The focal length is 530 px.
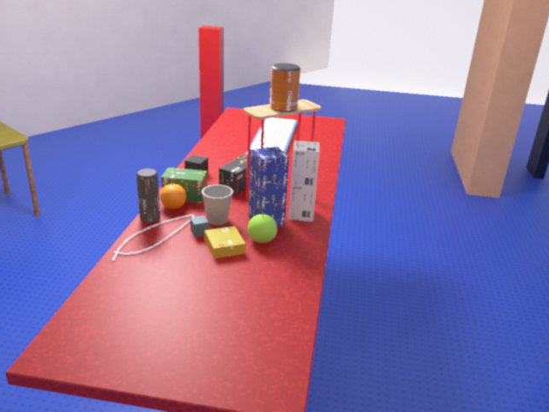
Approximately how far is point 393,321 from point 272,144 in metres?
0.985

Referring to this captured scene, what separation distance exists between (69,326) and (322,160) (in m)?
1.040

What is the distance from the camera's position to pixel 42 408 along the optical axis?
1784mm

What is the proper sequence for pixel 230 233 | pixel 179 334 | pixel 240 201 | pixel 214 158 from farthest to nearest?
pixel 214 158
pixel 240 201
pixel 230 233
pixel 179 334

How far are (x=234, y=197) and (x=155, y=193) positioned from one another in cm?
26.1

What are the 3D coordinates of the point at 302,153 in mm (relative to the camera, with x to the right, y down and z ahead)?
(69, -132, 1315)

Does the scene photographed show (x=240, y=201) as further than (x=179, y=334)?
Yes

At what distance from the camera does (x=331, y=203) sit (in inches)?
59.09

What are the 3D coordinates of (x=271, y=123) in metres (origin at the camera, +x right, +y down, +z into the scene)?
(-0.012, -0.324, 2.054)

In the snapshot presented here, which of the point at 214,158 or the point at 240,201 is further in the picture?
the point at 214,158

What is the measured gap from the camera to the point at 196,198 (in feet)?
4.795

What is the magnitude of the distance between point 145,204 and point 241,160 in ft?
1.178

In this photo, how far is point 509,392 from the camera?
6.401 ft

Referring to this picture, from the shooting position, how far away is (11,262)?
99.80 inches

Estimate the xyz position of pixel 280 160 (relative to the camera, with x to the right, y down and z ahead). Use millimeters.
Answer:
(13, -110, 1281)

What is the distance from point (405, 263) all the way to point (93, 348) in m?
2.011

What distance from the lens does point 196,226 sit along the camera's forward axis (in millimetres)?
1291

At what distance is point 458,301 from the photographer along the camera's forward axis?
2.428 m

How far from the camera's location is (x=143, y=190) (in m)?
1.305

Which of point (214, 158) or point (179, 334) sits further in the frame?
point (214, 158)

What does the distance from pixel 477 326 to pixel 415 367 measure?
0.419 meters

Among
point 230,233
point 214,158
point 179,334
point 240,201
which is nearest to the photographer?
point 179,334

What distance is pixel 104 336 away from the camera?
977 mm
